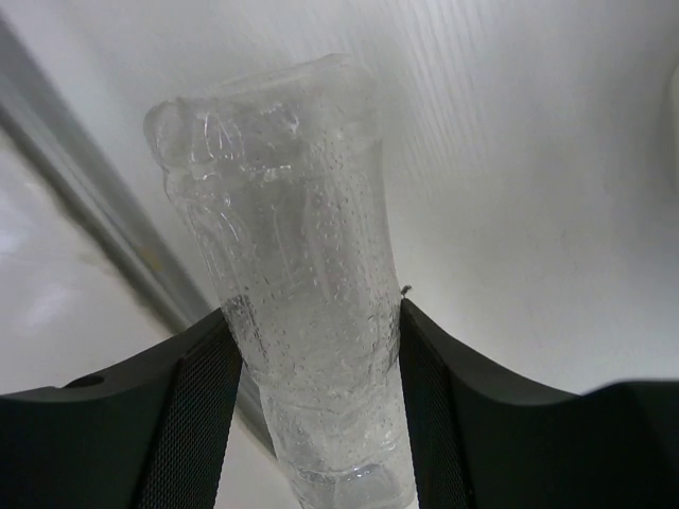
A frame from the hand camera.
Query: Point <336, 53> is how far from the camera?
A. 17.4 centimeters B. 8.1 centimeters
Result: A. 17.4 centimeters
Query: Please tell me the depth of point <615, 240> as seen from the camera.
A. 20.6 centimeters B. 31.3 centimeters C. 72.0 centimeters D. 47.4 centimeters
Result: A. 20.6 centimeters
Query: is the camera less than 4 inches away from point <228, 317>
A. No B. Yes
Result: A. No
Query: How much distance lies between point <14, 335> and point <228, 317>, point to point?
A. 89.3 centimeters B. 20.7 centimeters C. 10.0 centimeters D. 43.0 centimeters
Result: B. 20.7 centimeters
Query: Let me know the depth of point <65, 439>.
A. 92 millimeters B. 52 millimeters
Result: B. 52 millimeters
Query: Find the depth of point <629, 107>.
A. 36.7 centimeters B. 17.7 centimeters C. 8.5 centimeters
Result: B. 17.7 centimeters
